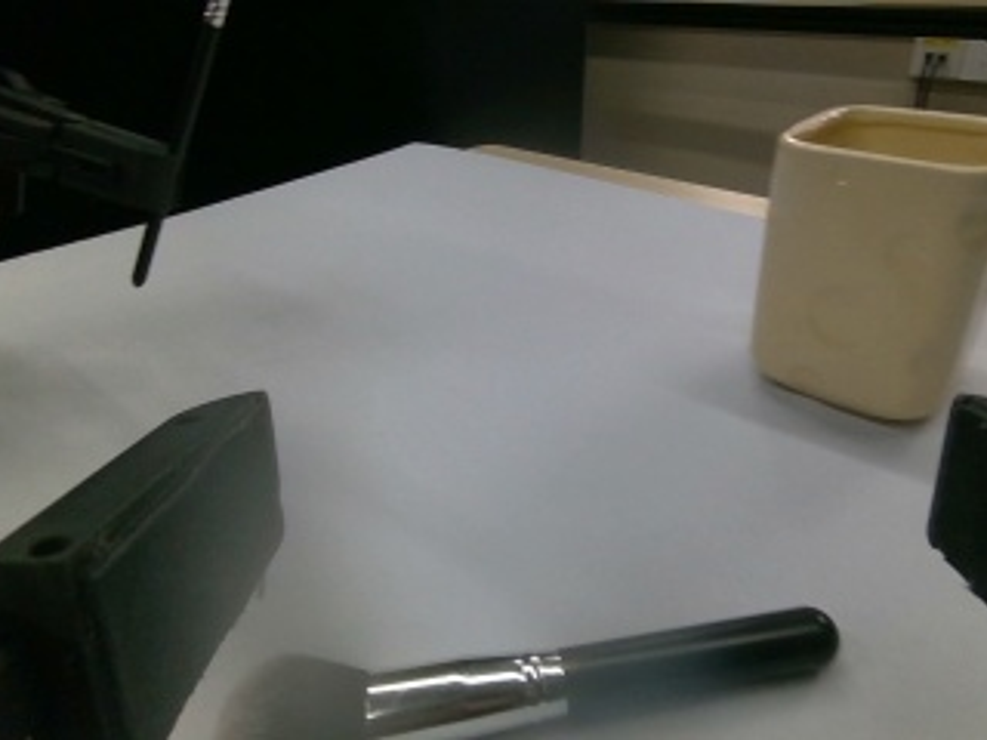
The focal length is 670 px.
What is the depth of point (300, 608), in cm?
21.4
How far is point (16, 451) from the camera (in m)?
0.291
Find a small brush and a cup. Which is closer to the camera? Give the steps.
Small brush: at (309, 698), depth ≈ 18.8 cm
Cup: at (899, 183), depth ≈ 22.8 cm
Comparison: 18.8 < 22.8
Closer to the camera: small brush
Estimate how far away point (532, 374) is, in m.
0.323
